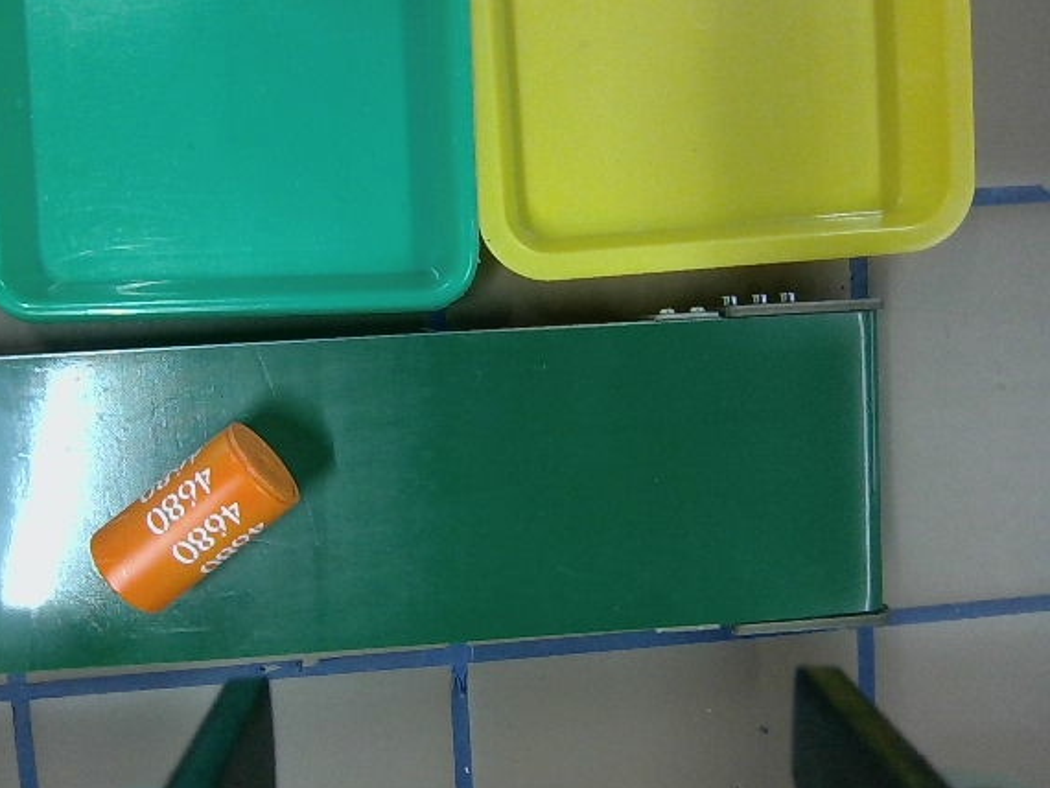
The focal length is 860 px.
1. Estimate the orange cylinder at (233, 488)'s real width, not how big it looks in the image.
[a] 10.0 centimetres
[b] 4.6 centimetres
b
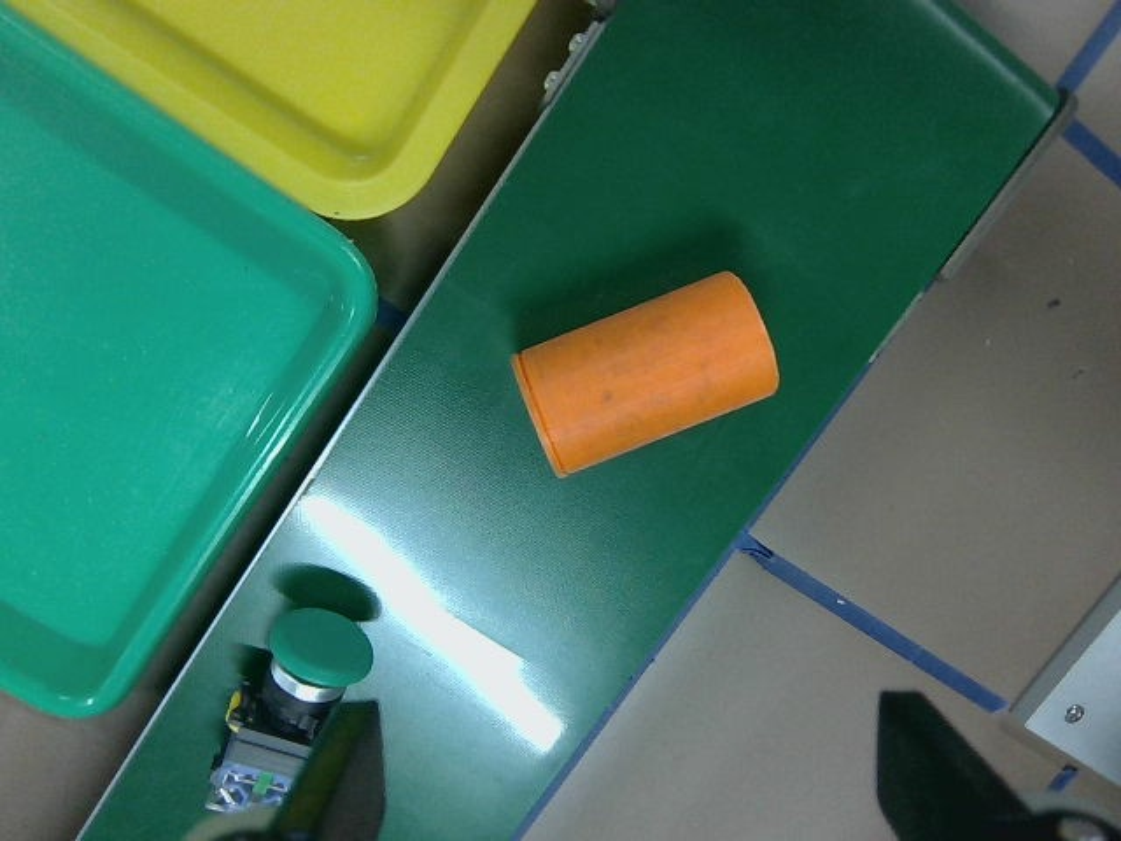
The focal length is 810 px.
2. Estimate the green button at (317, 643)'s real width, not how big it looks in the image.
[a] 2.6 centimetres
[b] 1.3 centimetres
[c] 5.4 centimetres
a
